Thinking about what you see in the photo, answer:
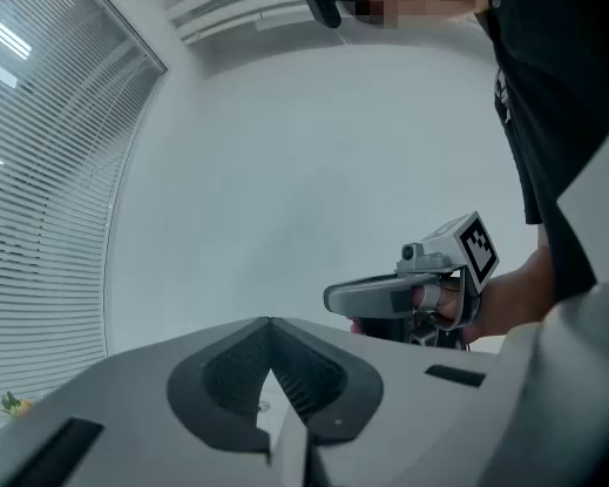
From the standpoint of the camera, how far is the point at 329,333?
3.40 inches

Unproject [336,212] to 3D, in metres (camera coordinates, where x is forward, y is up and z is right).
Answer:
(0.702, 0.121, 0.128)

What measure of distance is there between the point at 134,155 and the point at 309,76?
1.03 m

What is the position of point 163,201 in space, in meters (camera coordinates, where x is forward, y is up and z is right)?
(0.711, 0.210, -0.709)

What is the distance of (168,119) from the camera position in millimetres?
676

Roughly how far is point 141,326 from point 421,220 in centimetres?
126.9

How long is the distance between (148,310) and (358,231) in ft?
3.21

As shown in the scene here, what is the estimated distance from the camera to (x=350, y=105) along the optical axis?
29.12 inches

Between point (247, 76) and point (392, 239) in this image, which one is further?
point (247, 76)

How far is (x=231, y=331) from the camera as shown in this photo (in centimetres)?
8.4

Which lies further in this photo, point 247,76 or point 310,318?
point 247,76

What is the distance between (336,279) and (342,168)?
1.501ft

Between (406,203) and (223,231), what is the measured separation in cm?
79.0

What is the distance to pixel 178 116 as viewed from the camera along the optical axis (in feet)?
2.46

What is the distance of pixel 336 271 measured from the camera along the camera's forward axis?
685 millimetres

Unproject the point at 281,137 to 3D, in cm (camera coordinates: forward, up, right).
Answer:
(75.3, 50.4, -10.0)

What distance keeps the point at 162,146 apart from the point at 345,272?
1.09m

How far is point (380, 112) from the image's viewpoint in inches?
28.38

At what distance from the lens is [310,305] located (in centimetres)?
68.1

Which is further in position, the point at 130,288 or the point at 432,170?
the point at 432,170

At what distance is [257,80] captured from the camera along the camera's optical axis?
815mm
